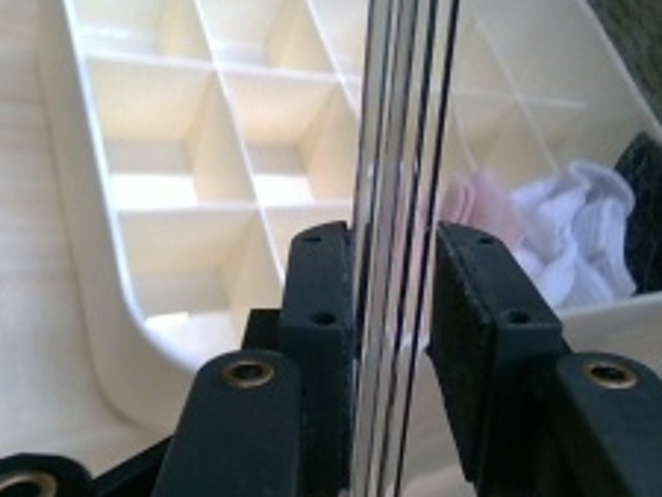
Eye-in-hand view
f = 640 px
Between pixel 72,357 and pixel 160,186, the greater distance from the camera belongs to pixel 160,186.
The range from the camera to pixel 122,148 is 27.1 centimeters.
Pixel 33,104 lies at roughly 26.5 centimeters from the camera.
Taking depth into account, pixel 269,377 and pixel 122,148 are 21.9 centimeters apart.
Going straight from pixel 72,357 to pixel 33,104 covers 10.9 centimeters.
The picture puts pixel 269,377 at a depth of 7.4 centimeters.
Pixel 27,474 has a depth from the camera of 6.2 centimeters.
